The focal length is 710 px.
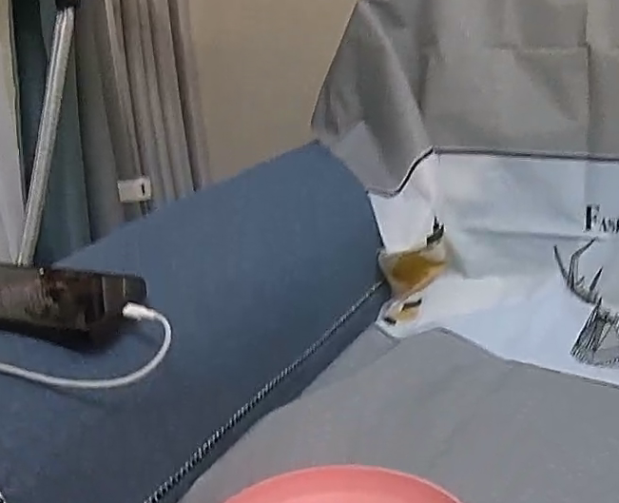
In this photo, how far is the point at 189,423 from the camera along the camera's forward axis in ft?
1.674

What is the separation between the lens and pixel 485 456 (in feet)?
1.757

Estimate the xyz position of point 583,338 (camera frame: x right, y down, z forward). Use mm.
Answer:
(276, 84, 682)

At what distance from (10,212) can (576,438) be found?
3.412ft

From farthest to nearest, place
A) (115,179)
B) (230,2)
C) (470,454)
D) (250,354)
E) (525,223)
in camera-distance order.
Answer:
1. (230,2)
2. (115,179)
3. (525,223)
4. (250,354)
5. (470,454)

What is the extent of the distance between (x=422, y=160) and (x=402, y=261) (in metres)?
0.118

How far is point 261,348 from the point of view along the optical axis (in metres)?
0.595

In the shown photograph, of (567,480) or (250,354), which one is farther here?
(250,354)

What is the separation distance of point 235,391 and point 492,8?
528 mm

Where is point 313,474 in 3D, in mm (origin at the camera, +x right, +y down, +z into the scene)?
(1, 159, 496)

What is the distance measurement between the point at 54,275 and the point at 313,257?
10.13 inches

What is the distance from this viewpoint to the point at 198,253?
0.603 m

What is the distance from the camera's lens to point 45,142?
89.3 cm

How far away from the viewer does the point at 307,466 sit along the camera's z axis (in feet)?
1.709

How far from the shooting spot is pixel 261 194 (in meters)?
0.725

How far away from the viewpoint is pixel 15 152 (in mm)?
1183

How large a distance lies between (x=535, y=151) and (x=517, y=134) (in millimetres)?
28

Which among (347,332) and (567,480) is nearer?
(567,480)

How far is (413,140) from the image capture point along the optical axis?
31.51 inches

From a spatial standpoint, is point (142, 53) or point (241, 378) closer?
point (241, 378)

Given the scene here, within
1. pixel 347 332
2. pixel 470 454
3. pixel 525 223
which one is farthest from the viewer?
pixel 525 223

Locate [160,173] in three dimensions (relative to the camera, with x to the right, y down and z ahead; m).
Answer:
(-0.254, -0.138, 1.197)

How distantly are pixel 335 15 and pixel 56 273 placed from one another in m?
0.711
